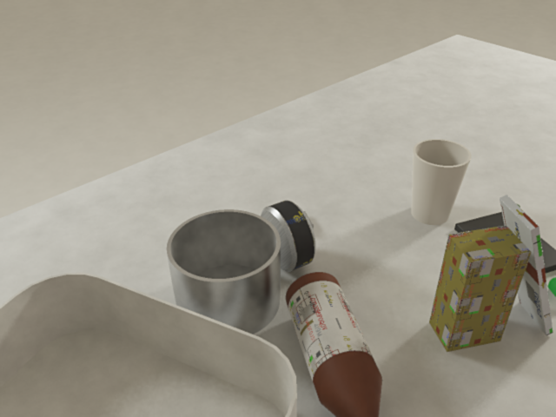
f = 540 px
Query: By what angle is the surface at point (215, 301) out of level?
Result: 90°
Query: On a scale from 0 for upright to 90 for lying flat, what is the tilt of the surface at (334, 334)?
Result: 82°
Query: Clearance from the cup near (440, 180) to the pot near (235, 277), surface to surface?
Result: 22.6 cm
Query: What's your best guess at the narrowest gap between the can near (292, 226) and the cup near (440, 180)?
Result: 17.6 cm
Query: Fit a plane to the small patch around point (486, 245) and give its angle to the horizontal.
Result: 0°
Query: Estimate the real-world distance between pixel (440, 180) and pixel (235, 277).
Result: 31.8 cm
